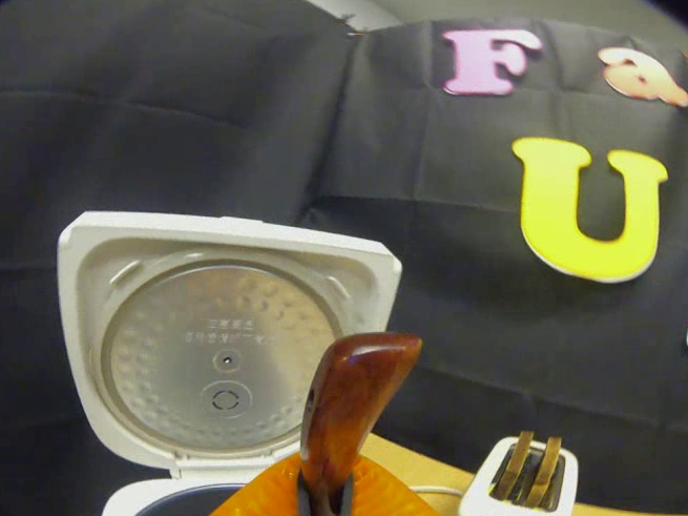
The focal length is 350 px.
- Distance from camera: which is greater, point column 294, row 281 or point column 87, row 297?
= point column 294, row 281
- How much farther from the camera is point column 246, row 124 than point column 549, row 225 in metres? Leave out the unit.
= 0.280
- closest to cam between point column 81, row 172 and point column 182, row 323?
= point column 182, row 323
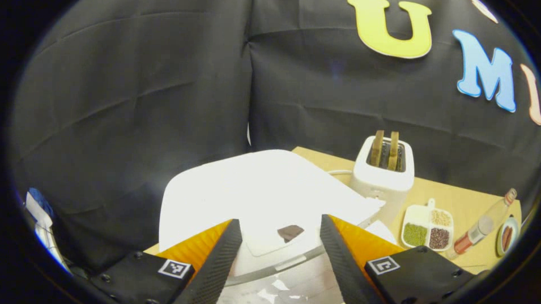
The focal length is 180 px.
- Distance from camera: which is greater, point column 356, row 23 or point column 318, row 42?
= point column 318, row 42
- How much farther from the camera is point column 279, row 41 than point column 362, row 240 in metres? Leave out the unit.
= 0.592
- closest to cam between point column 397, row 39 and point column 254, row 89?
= point column 397, row 39
